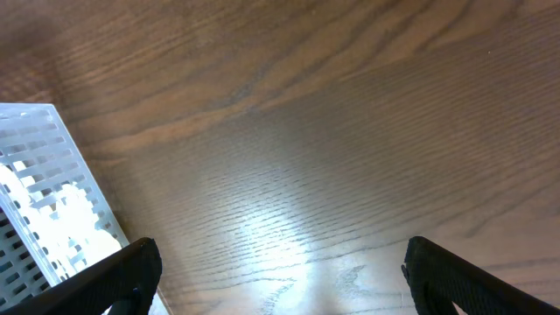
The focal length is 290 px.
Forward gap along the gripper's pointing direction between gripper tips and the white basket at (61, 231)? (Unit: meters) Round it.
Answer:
~0.12 m.
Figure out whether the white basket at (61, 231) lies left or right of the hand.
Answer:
Left.
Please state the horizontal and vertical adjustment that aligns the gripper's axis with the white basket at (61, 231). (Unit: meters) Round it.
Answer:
Left 0.18 m, then down 0.09 m.
